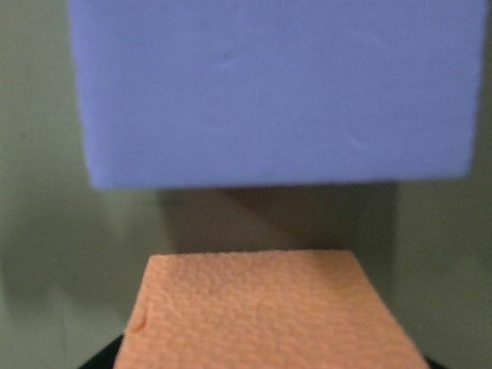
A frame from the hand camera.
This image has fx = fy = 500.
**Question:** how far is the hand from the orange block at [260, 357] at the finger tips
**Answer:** 2.6 in

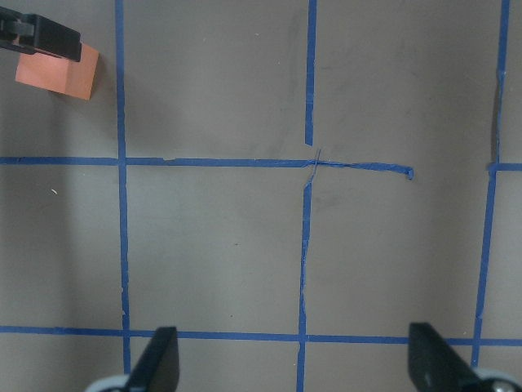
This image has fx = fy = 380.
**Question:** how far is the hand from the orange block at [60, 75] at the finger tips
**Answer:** 16.0 in

